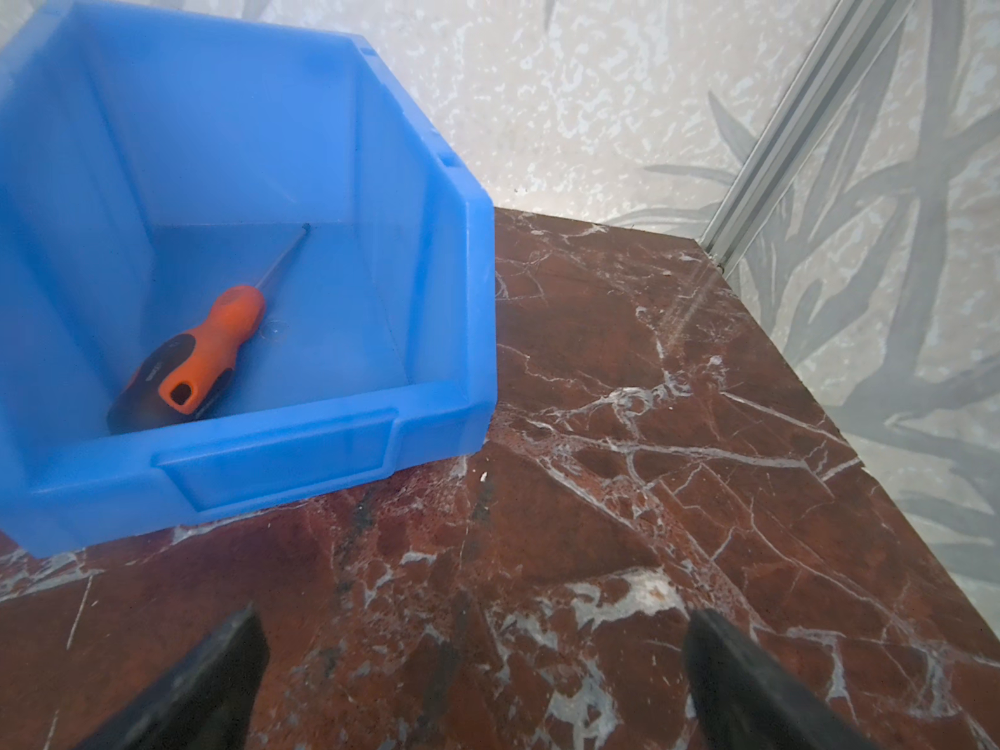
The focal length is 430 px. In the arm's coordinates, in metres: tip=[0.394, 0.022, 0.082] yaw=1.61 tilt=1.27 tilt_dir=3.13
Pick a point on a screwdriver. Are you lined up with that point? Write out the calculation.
Screwdriver: at (174, 390)
Where the gripper would land if lowered straight down: (429, 709)
Offset right in the image ≈ -0.111 m
Offset up in the image ≈ 0.088 m
Image right, in the arm's axes = (cos(yaw), sin(yaw)) = (cos(1.61), sin(1.61)) = (-0.039, 0.999)
Image up, in the arm's axes = (-sin(yaw), cos(yaw)) = (-0.999, -0.039)
Move = offset right × image right + offset up × image up = -0.111 × (-0.039, 0.999) + 0.088 × (-0.999, -0.039) = (-0.084, -0.114) m
Target = tip + move = (0.394, 0.022) + (-0.084, -0.114) = (0.310, -0.092) m
Distance to move = √((-0.084)² + (-0.114)²) = 0.142 m
Lined up (within 0.02 m)? 0.142 ≥ 0.02, so no
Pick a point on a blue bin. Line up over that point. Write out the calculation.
Blue bin: at (110, 183)
Where the gripper would land if lowered straight down: (429, 709)
Offset right in the image ≈ -0.178 m
Offset up in the image ≈ 0.188 m
Image right, in the arm's axes = (cos(yaw), sin(yaw)) = (cos(1.61), sin(1.61)) = (-0.039, 0.999)
Image up, in the arm's axes = (-sin(yaw), cos(yaw)) = (-0.999, -0.039)
Move = offset right × image right + offset up × image up = -0.178 × (-0.039, 0.999) + 0.188 × (-0.999, -0.039) = (-0.181, -0.185) m
Target = tip + move = (0.394, 0.022) + (-0.181, -0.185) = (0.213, -0.163) m
Distance to move = √((-0.181)² + (-0.185)²) = 0.259 m
Lined up to begin with (within 0.02 m)? 0.259 ≥ 0.02, so no
